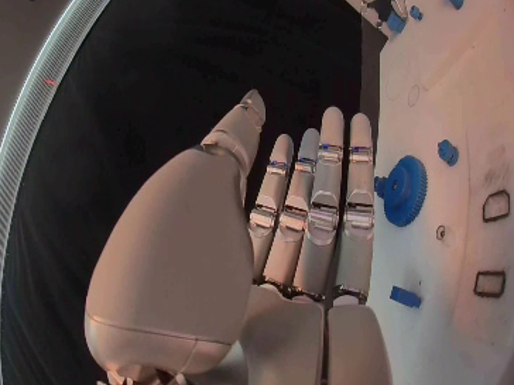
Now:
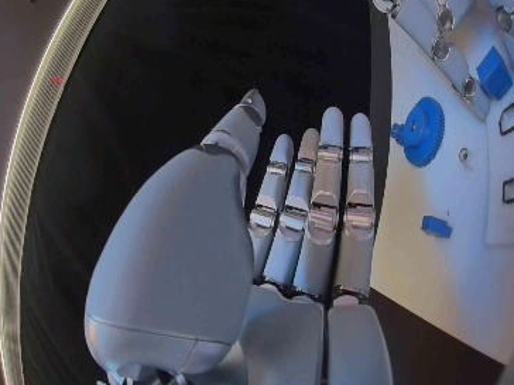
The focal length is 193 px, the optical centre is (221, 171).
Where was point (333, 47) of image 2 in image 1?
[325, 76]
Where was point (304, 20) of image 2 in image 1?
[297, 46]
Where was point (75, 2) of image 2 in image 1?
[74, 3]
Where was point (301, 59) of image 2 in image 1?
[291, 86]
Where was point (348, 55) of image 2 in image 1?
[338, 85]
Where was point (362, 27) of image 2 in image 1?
[354, 57]
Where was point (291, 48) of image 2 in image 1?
[282, 74]
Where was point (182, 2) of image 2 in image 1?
[179, 16]
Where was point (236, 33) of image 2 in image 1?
[229, 54]
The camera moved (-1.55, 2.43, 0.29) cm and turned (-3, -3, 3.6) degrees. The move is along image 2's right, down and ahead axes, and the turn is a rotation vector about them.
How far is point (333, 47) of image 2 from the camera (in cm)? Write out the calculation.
Match in image 1: (325, 76)
Lens distortion: too large to triangulate
Depth by eye ~ 54.2 cm
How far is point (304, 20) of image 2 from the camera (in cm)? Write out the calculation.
Match in image 1: (297, 46)
Lens distortion: too large to triangulate
Depth by eye ~ 59.0 cm
